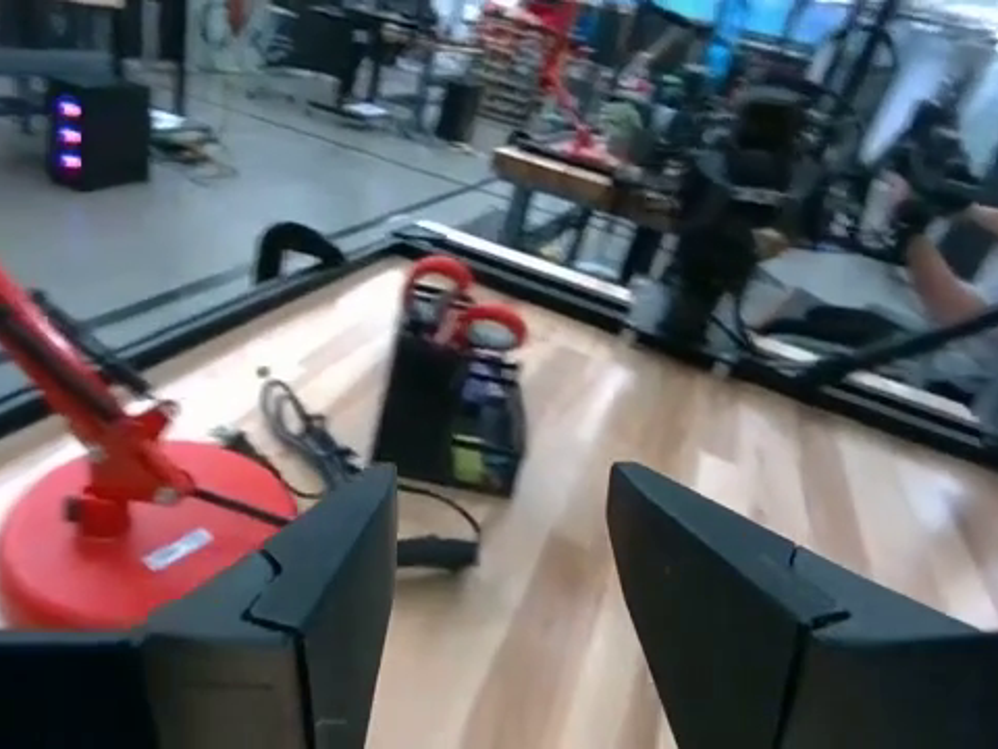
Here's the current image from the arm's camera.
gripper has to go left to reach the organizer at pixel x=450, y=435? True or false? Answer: True.
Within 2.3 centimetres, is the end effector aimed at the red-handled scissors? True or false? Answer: False.
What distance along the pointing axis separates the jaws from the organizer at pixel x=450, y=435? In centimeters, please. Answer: 31
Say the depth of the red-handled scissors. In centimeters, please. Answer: 40
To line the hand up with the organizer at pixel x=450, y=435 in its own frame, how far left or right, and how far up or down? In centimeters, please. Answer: left by 1 / down by 13
